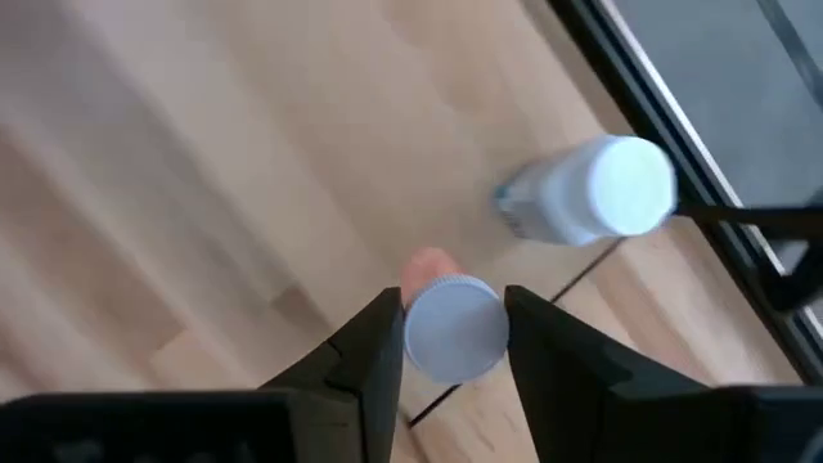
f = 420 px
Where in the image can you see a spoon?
Not visible.
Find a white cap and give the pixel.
(x=450, y=327)
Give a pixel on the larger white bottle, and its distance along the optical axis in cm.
(x=594, y=193), 15.7 centimeters
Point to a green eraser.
Not in frame.
